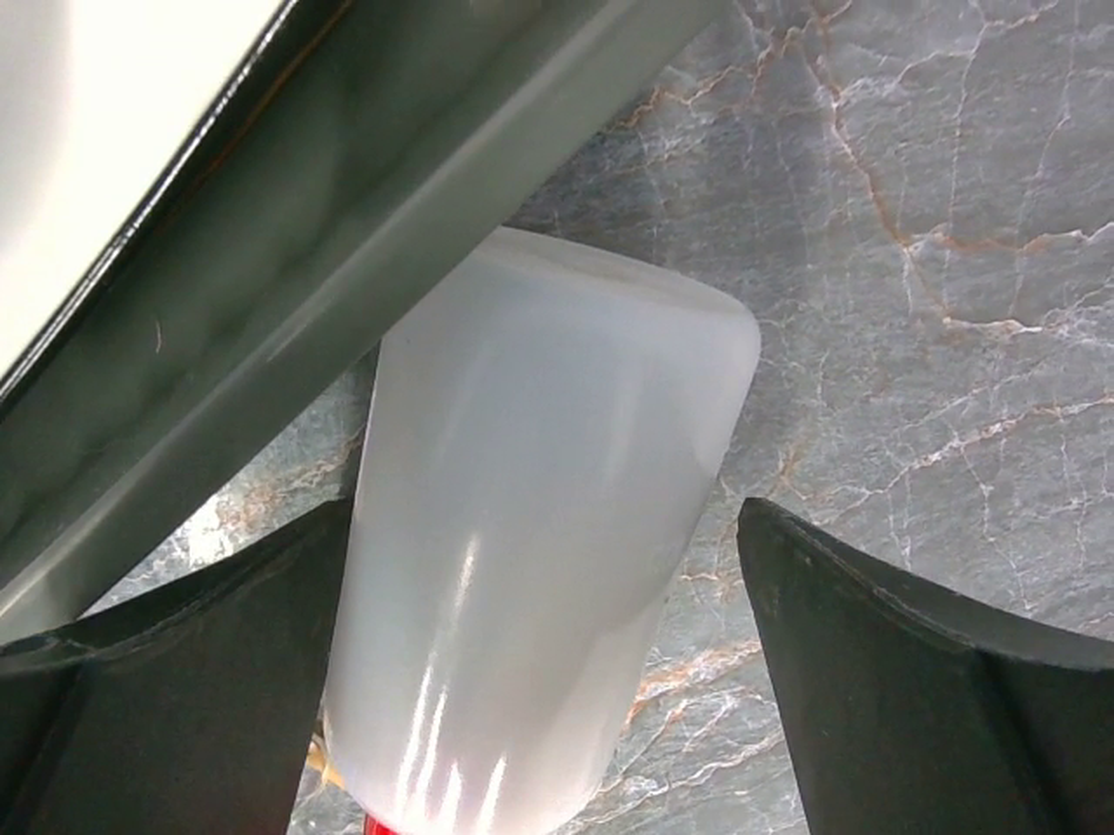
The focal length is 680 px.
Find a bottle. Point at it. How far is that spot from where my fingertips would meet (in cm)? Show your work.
Where the fingertips would meet: pixel (544, 514), depth ≈ 14.9 cm
Bottle: pixel (563, 387), depth ≈ 10.7 cm
Forward = object depth - fingertip depth = 10.7 - 14.9 = -4.2 cm
Right of the fingertips ≈ 0.3 cm
Down from the fingertips ≈ -2.6 cm
Distance = √(forward² + right² + down²) = √((-4.2)² + 0.3² + (-2.6)²) = 4.9 cm
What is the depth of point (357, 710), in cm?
12.8
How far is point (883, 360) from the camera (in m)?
0.155
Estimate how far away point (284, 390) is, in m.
0.075
